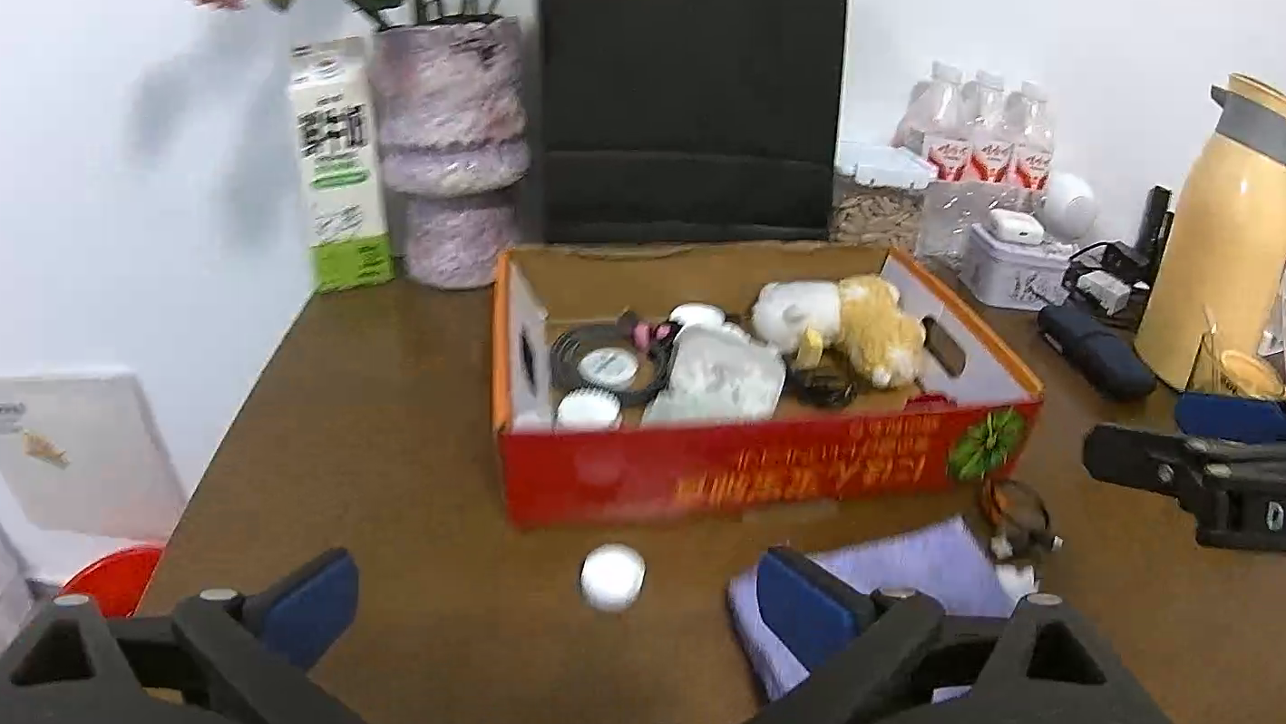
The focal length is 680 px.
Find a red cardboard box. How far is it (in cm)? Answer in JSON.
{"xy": [765, 467], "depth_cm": 33.7}
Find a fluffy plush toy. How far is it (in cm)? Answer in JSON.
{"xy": [847, 322], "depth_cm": 46.3}
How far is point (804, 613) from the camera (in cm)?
11.5
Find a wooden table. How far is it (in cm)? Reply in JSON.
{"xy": [384, 435], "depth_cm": 43.0}
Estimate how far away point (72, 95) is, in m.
0.576
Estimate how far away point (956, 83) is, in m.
0.541
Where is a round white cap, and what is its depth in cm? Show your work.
Position in the image: (613, 578)
Edges: (580, 567), (642, 588)
Size in pixels = sqrt((642 - 580)**2 + (588 - 567)**2) = 65 px
Real size ~ 3.2 cm
Depth = focal length * real size / size in pixels = 680 * 3.2 / 65 = 33.5 cm
